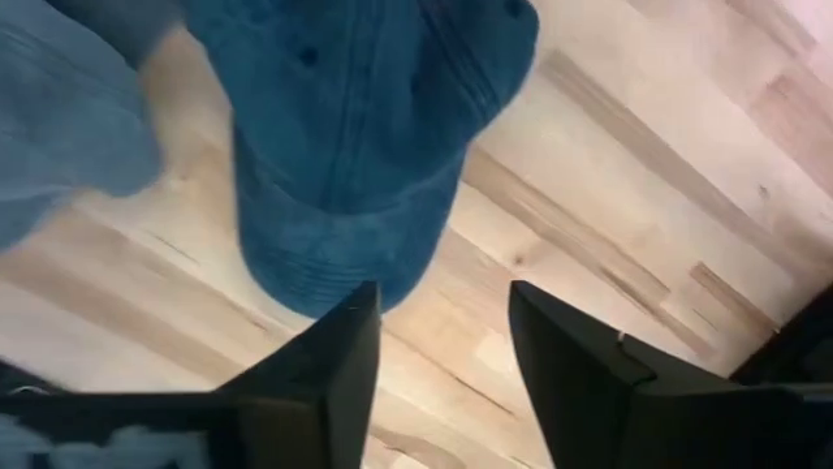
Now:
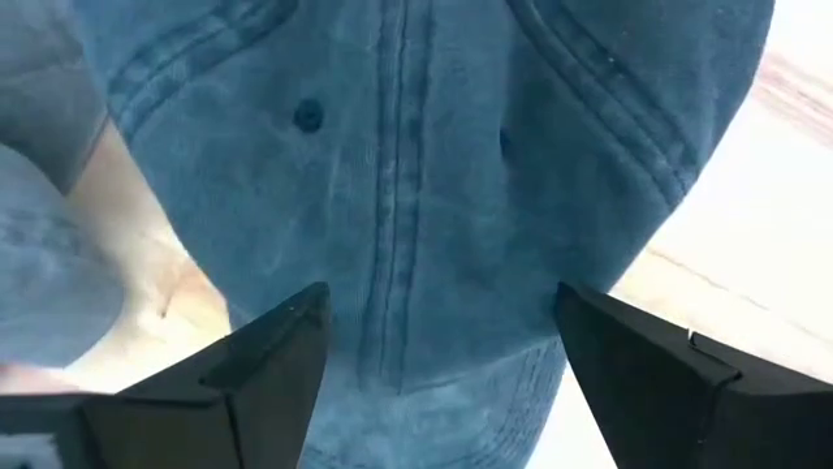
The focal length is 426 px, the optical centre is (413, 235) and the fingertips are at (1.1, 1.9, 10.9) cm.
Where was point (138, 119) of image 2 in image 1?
[223, 42]
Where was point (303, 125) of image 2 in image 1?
[305, 61]
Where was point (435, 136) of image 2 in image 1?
[377, 75]
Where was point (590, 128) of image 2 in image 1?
[452, 80]
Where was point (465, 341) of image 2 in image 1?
[384, 186]
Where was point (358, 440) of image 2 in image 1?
[318, 244]
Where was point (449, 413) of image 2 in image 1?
[372, 232]
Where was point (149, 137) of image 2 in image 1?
[226, 51]
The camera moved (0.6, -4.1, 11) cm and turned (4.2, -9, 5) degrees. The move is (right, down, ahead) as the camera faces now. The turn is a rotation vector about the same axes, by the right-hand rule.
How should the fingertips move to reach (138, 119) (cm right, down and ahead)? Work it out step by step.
Match in image 1: (223, 42)
Lens distortion: small
Corrected for the turn = (223, 42) rotated by (-4.2, 9, -5) degrees = (289, 101)
Parallax in x = 289 − 138 = 151 px
Pixels from centre = 289 − 413 = -124 px
Depth = (focal length × move right − pixels from centre × move ahead) ÷ parallax = (426 × 0.6 − (-124) × 11) ÷ 151 = (255.6 − (-1364)) ÷ 151 = 1619.6 ÷ 151 = 10.7 cm
Right of the camera = (x − centre x) × depth ÷ focal length = (138 − 413) × 10.7 ÷ 426 = -6.9 cm
Down from the camera = (y − centre y) × depth ÷ focal length = (119 − 235) × 10.7 ÷ 426 = -2.9 cm
Offset = (right, down, depth) − fingertips = (-6.9, -2.9, 10.7) − (1.1, 1.9, 10.9) = (-8.0, -4.8, -0.2) cm
Between the fingers? no
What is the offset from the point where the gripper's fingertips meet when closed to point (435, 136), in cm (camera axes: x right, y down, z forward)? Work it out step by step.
Match in image 1: (377, 75)
Lens distortion: small, but there's too little parallax to triangulate reliably
Depth ≈ 10.7 cm
Right of the camera = (x − centre x) × depth ÷ focal length = (435 − 413) × 10.7 ÷ 426 = 0.6 cm
Down from the camera = (y − centre y) × depth ÷ focal length = (136 − 235) × 10.7 ÷ 426 = -2.5 cm
Offset = (right, down, depth) − fingertips = (0.6, -2.5, 10.7) − (1.1, 1.9, 10.9) = (-0.5, -4.4, -0.2) cm
Between the fingers? no
